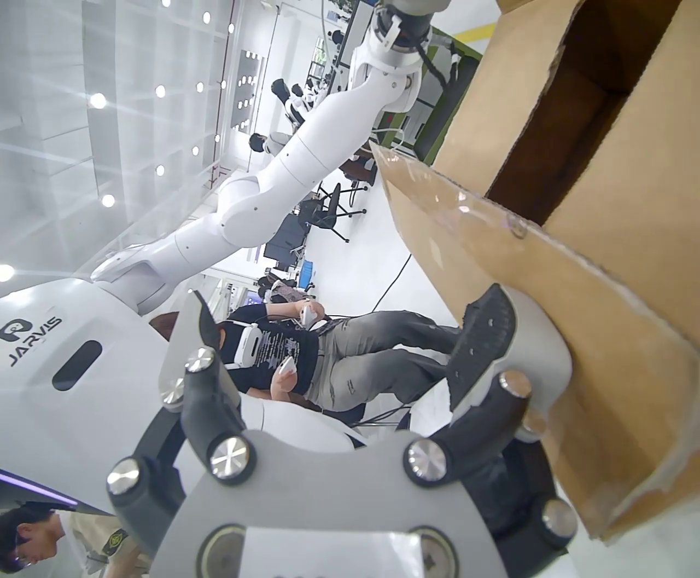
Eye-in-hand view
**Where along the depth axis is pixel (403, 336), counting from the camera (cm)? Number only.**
98.6

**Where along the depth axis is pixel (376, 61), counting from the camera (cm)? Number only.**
30.6

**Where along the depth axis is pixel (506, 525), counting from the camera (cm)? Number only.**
5.8

